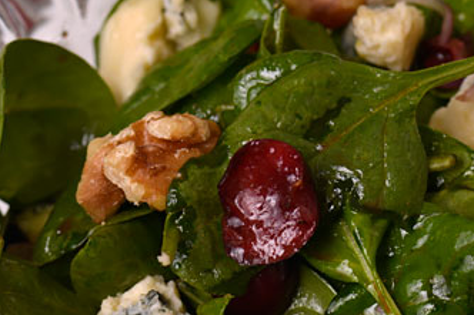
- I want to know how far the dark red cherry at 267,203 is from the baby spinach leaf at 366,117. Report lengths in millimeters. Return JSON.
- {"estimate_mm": 38}
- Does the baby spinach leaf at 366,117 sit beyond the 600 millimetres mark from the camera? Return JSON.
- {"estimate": false}
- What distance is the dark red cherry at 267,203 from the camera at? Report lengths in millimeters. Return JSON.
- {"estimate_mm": 337}
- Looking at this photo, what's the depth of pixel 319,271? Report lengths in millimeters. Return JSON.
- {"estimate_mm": 359}
